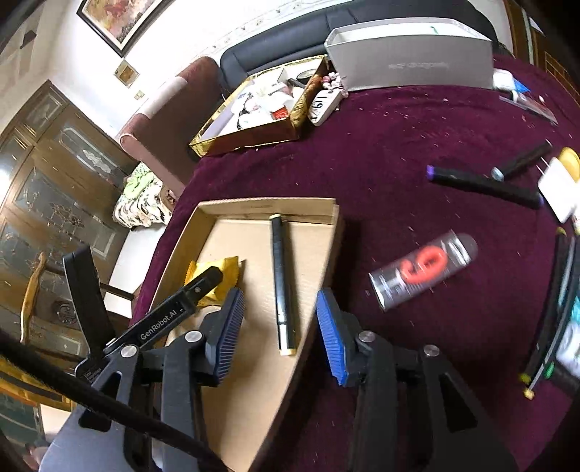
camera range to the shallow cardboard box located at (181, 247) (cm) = 28.1
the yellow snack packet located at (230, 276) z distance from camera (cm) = 23.3
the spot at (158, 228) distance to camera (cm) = 205.0
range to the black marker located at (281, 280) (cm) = 20.4
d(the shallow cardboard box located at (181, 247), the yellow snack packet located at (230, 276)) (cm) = 9.7
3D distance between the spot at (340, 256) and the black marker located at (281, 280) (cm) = 5.9
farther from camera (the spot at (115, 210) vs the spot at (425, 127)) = spot at (115, 210)
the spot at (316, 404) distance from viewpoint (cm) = 14.5
